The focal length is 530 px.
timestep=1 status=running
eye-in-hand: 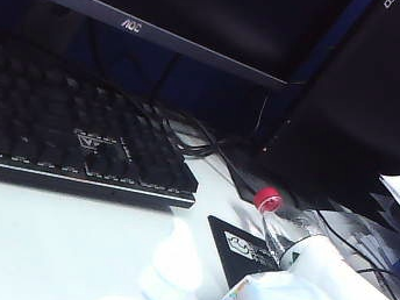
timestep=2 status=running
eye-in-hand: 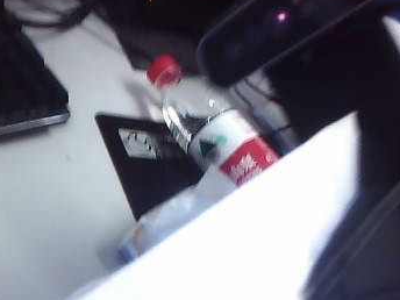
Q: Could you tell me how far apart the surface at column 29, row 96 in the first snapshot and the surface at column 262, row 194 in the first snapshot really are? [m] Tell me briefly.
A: Approximately 0.31m.
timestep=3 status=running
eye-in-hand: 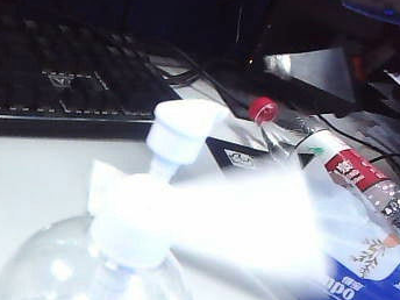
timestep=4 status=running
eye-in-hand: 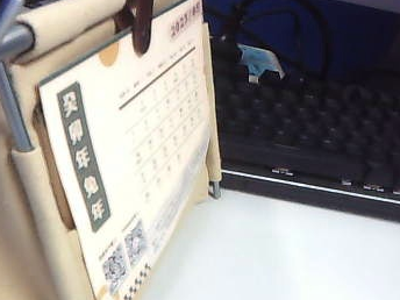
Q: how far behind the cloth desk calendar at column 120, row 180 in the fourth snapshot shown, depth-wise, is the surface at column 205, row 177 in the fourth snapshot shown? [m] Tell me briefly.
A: Something like 0.13m.
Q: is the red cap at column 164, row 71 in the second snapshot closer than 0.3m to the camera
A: Nope.
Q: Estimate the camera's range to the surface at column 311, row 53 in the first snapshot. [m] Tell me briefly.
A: About 0.73m.
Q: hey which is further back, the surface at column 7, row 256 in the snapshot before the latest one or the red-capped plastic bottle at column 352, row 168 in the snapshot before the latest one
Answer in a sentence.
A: My answer is the red-capped plastic bottle at column 352, row 168 in the snapshot before the latest one.
